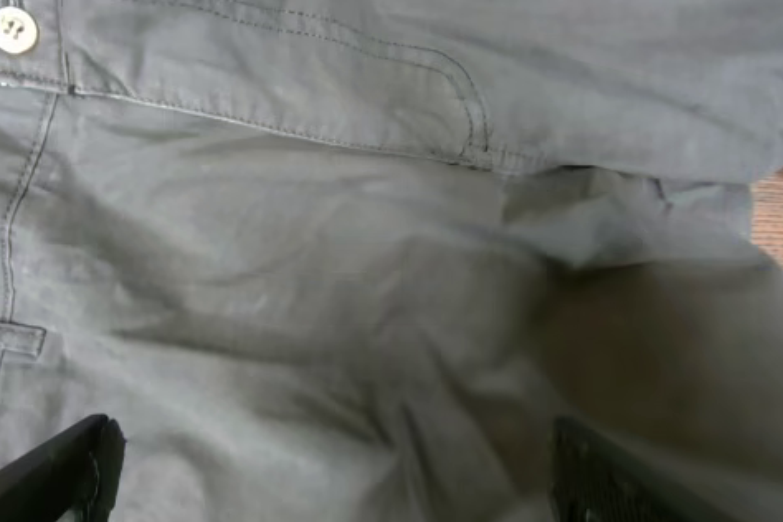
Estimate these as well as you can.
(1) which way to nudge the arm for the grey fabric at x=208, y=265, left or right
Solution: Left, no doubt.
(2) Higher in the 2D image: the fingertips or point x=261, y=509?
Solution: The fingertips are higher in the 2D image.
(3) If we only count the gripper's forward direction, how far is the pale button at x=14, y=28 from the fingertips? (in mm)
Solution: Looks like 126mm.
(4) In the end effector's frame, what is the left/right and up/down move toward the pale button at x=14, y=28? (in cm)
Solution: Move 11.0cm left and 6.1cm up.
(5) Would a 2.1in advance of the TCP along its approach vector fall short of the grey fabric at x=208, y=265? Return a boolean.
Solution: true
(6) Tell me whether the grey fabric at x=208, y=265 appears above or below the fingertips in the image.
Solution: In the image, the grey fabric at x=208, y=265 is above the fingertips.
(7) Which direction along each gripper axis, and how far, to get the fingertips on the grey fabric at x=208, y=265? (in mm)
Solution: Shift 53mm left, 30mm down and 127mm forward.
